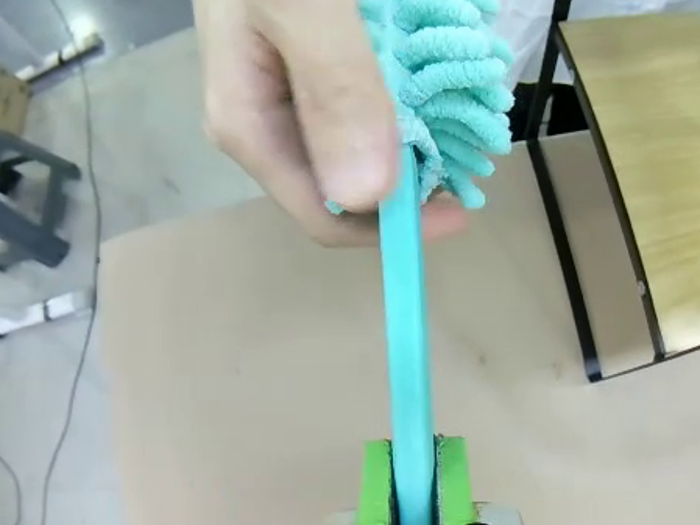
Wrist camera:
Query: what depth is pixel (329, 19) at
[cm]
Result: Roughly 11.7 cm.
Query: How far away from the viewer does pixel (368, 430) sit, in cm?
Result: Roughly 41.3 cm.
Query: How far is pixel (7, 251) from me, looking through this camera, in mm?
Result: Somewhere near 1543 mm.
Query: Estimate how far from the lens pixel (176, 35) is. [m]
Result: About 1.776 m from the camera.
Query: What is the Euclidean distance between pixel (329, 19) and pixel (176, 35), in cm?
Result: Roughly 190.6 cm.
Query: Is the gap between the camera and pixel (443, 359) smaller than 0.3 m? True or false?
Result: False.
